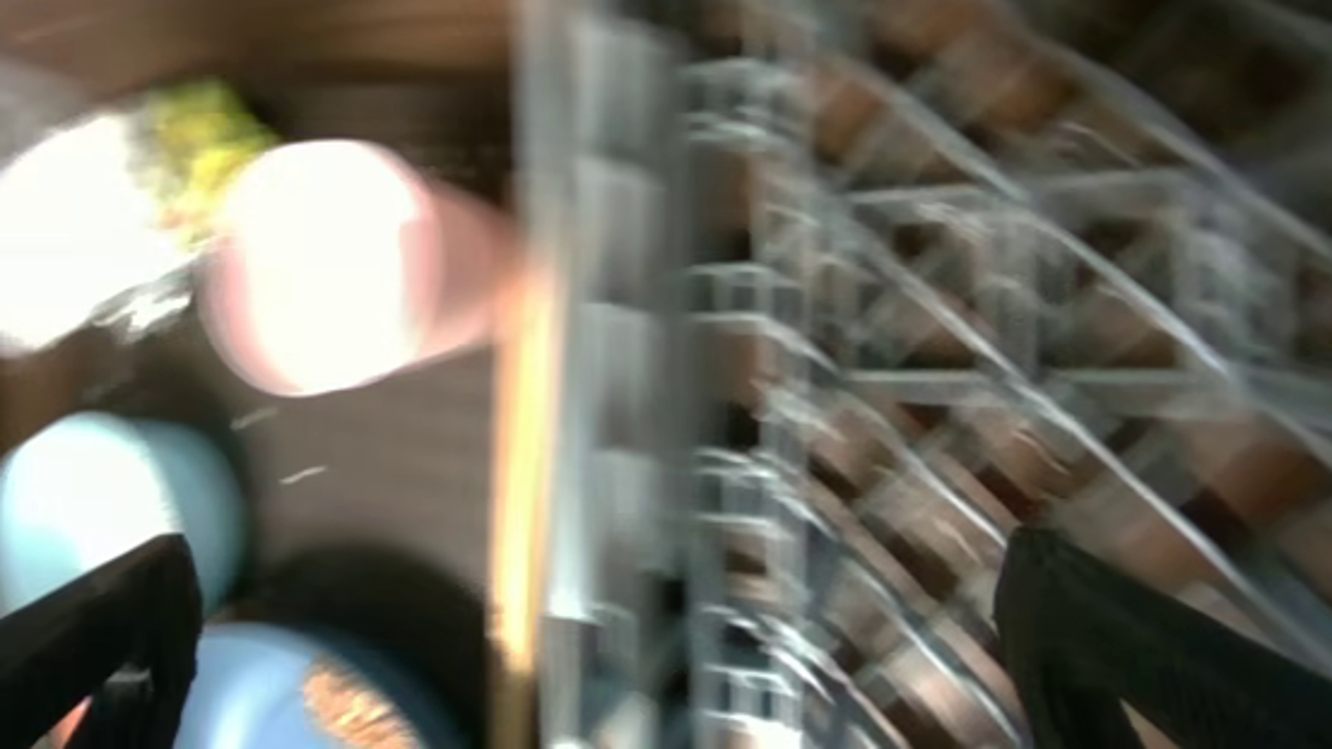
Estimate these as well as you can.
> If the pinkish-white cup seen at column 362, row 258 and the light-blue cup seen at column 112, row 482 were both pushed leftward across the camera's view, which of the light-blue cup seen at column 112, row 482 or the pinkish-white cup seen at column 362, row 258 would be in the lead?
The light-blue cup.
> Suppose a straight sweep across the picture passes the pinkish-white cup seen at column 362, row 258 and then the light-blue cup seen at column 112, row 482. Does it end on the left or right side?
Left.
> If someone said the light-blue cup seen at column 112, row 482 is farther from the camera than the pinkish-white cup seen at column 362, row 258, would they be wrong or right?
Right.
> If the camera may only move in a straight line, which of the pinkish-white cup seen at column 362, row 258 or the light-blue cup seen at column 112, row 482 is the shorter trip to bump?
The pinkish-white cup.
